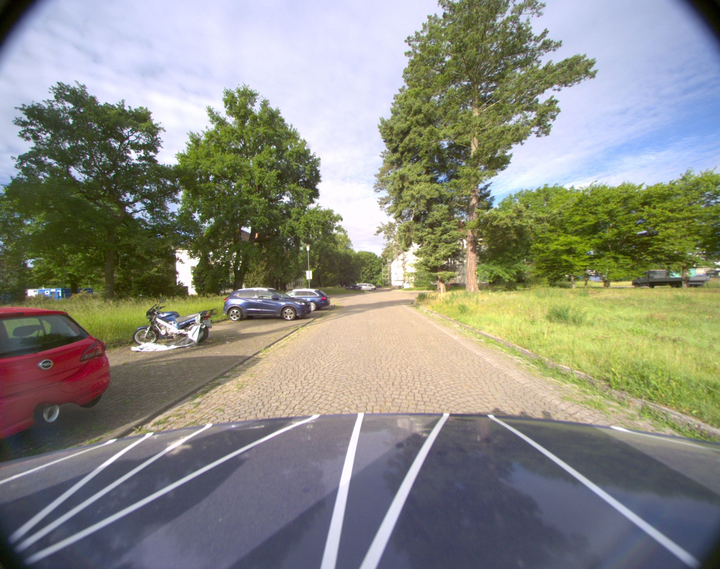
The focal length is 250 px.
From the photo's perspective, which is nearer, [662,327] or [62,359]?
[62,359]

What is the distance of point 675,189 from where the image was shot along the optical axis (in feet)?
70.6

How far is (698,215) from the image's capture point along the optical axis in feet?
63.8

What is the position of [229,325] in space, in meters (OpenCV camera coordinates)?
(-6.17, 1.77, 11.83)

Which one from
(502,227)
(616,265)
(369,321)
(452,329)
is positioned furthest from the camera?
(616,265)

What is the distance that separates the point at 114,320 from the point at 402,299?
861 inches

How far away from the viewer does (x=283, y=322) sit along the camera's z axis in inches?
491

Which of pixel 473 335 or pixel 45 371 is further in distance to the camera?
pixel 473 335

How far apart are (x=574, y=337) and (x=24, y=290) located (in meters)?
52.5

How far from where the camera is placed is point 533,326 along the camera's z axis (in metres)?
7.17

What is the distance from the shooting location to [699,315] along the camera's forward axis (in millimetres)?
8870

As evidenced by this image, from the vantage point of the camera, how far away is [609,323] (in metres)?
8.19

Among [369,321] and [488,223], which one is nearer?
[369,321]

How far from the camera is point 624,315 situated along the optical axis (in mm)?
9182

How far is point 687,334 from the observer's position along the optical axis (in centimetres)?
649

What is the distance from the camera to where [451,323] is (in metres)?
10.3

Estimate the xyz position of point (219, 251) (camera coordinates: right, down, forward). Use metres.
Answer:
(-17.51, -4.44, 31.20)

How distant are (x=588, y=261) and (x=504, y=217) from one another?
20390mm

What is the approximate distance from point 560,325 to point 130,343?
40.0 ft

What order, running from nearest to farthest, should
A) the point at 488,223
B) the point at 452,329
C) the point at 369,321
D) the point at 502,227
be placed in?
1. the point at 452,329
2. the point at 369,321
3. the point at 502,227
4. the point at 488,223

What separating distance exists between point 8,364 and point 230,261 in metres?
28.8

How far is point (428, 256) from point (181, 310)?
19288 millimetres

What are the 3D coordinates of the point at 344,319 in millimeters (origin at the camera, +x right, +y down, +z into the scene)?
(-824, 1580, 12594)
